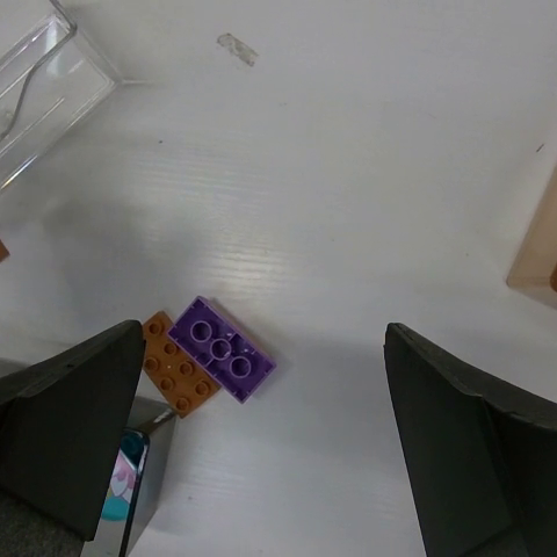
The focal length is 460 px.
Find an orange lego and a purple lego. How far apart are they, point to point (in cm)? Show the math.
Orange lego: at (185, 383), depth ≈ 28.7 cm
Purple lego: at (237, 364), depth ≈ 27.8 cm
Difference across the image ≈ 3.6 cm
Depth difference = 28.7 - 27.8 = 0.9 cm
Distance = √(difference across the image² + depth difference²) = √(3.6² + 0.9²) = 3.7 cm
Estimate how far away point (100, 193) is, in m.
0.305
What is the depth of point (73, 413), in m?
0.101
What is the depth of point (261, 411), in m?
0.292
